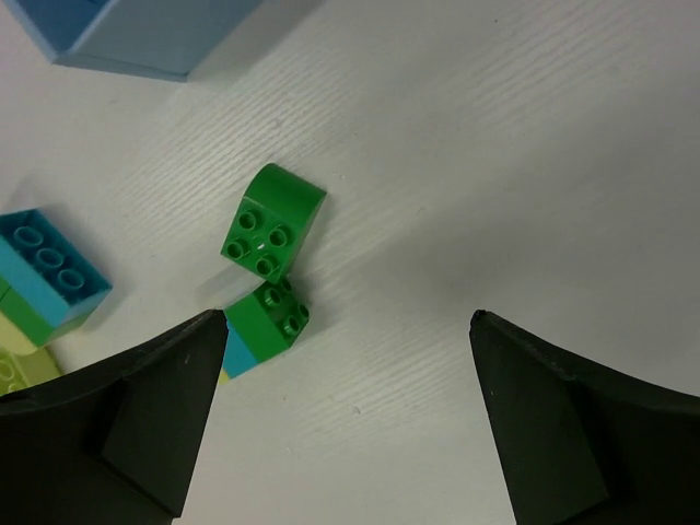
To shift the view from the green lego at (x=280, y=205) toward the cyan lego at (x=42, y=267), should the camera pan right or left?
Left
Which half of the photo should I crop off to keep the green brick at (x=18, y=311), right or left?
Right
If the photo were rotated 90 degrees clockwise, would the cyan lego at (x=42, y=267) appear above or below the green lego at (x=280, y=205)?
Above
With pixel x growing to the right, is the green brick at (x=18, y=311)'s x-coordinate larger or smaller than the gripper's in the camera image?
Smaller
